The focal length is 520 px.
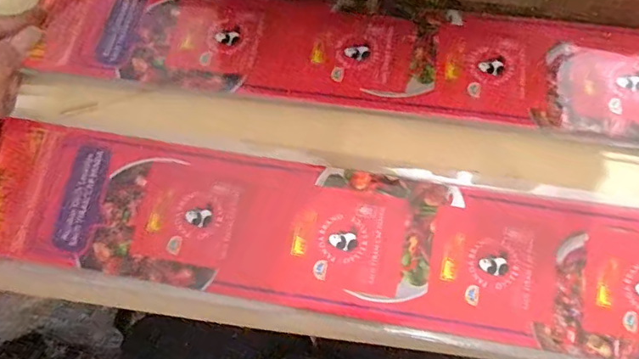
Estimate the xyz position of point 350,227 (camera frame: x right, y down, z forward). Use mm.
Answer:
(22, 34, 373)

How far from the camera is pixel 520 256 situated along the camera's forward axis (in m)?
0.36

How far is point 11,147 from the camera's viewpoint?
1.332 ft

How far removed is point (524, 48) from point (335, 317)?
0.26 m

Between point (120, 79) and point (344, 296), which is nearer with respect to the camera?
point (344, 296)

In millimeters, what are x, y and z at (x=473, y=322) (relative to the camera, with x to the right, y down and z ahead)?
(107, 99, 354)

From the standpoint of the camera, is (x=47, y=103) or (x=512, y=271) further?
(x=47, y=103)

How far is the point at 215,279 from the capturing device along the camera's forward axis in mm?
372

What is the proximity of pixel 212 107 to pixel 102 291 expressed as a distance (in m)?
0.16

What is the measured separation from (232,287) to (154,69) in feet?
0.61

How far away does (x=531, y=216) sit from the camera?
365 mm

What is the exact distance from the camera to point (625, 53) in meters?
0.41

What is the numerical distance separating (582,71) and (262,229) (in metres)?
0.28

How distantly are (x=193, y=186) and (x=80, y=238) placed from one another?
0.09 m

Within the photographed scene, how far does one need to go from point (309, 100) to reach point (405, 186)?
10.3cm

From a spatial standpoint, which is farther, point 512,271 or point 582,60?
point 582,60

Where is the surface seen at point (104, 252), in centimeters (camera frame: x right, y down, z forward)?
(-15.5, 5.3, 38.1)

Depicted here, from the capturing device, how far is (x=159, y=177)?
0.40m

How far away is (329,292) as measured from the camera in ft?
1.20

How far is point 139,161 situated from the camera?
15.86 inches

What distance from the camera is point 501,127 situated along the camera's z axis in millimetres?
389
